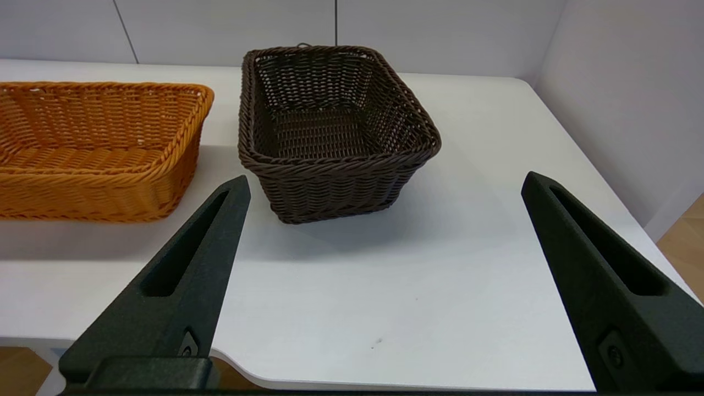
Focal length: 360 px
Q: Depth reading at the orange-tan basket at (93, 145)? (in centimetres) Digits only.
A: 47.4
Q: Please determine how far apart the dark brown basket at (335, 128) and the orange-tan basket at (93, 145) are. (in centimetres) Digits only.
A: 33.2
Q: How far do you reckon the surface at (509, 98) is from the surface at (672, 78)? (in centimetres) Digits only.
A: 27.4
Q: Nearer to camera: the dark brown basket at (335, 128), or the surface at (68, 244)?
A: surface at (68, 244)
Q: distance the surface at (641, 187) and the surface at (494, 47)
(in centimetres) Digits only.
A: 37.8
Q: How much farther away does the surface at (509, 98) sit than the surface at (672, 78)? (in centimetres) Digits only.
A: 26.0
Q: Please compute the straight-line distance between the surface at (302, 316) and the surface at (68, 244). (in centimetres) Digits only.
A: 26.0
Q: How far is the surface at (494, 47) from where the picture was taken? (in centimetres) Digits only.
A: 68.0
